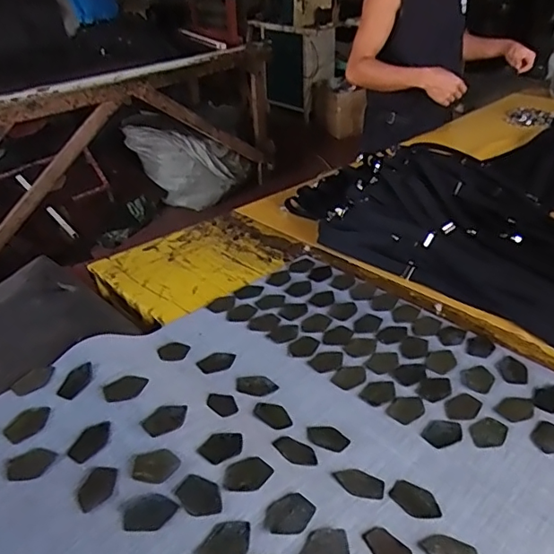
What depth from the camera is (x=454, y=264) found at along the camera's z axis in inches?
38.53

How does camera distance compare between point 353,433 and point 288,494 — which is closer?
point 288,494

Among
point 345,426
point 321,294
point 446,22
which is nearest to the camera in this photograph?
point 345,426

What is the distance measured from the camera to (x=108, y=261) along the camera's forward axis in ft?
3.38

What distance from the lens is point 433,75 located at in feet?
4.84

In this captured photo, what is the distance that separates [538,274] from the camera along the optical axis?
3.025 ft

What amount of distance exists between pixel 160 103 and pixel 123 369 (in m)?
2.32

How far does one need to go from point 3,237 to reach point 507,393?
2.38 metres

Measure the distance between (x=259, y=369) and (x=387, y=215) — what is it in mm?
455

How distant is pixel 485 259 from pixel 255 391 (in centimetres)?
51.5

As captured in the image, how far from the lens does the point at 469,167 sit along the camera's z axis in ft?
3.69

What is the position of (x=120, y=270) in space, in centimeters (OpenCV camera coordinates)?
(-29.6, -1.3, 100.2)

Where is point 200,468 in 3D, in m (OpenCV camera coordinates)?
(-0.083, 0.208, 0.574)

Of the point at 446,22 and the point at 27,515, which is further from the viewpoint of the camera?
the point at 446,22

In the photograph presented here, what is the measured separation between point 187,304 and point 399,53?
119.3 cm

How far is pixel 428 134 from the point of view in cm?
171.7

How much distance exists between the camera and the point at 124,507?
55.0 cm

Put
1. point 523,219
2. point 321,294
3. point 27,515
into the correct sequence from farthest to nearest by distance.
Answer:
point 523,219 → point 321,294 → point 27,515

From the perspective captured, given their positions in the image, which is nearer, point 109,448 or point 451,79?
point 109,448

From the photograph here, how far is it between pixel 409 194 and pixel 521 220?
8.61 inches

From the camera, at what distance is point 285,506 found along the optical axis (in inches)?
21.32

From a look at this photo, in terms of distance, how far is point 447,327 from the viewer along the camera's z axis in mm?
846

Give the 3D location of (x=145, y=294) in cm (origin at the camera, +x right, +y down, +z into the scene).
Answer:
(-23.2, 3.1, 93.6)
